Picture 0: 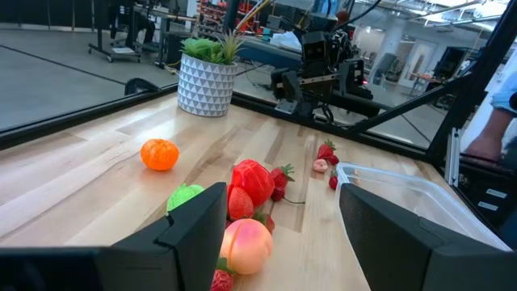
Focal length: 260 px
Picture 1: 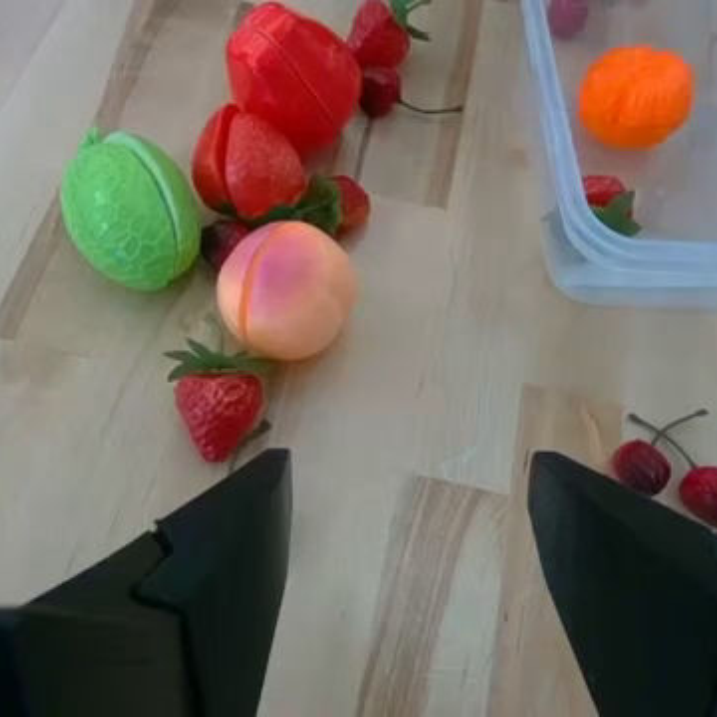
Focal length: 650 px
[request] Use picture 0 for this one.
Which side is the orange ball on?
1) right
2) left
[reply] 2) left
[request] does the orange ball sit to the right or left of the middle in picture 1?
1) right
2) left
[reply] 1) right
